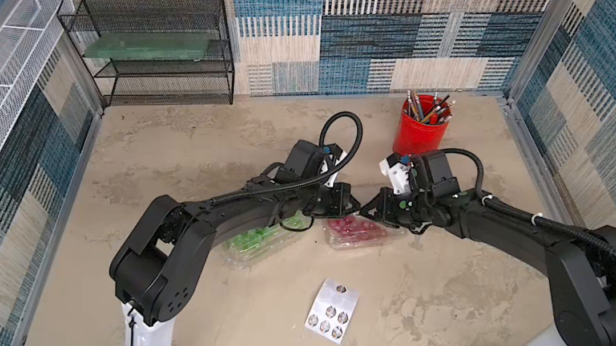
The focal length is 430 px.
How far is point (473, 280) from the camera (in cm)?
89.7
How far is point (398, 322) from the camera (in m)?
0.85
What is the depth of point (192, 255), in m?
0.50
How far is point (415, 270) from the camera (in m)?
0.91
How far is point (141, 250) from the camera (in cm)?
52.6
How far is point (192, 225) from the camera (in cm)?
54.5
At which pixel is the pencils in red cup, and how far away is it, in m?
(440, 112), 0.985 m
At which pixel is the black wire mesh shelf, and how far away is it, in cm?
(168, 41), 99.9 cm
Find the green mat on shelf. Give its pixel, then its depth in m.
(113, 46), 0.993 m
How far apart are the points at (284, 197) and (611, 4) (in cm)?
78.2
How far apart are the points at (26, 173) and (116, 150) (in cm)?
23.0
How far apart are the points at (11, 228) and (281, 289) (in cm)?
56.4
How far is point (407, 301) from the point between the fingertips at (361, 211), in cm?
20.0
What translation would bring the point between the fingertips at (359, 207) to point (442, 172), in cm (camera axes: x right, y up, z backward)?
11.8, 8.6, 16.1
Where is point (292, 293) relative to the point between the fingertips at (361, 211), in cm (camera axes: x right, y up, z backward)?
-14.5, -16.7, 1.9
